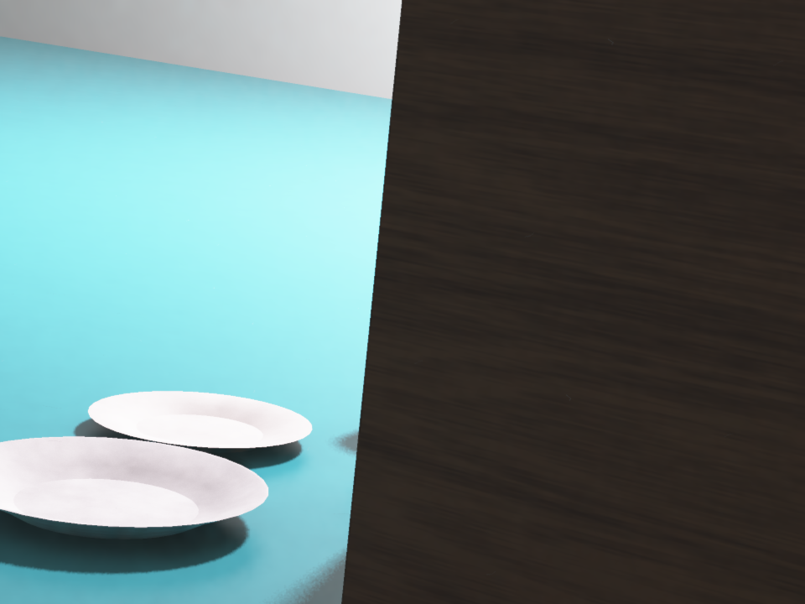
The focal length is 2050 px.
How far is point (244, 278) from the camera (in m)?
2.533
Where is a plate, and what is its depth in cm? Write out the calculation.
Pixel: (200, 420)
Opposite edges: (88, 412), (309, 432)
Size in pixels = sqrt((309 - 88)^2 + (432 - 412)^2) = 222 px
Real size: about 18.8 cm
Depth = focal length * real size / size in pixels = 2050 * 18.8 / 222 = 173.6 cm
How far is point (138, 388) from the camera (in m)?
1.901
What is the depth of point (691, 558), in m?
1.091
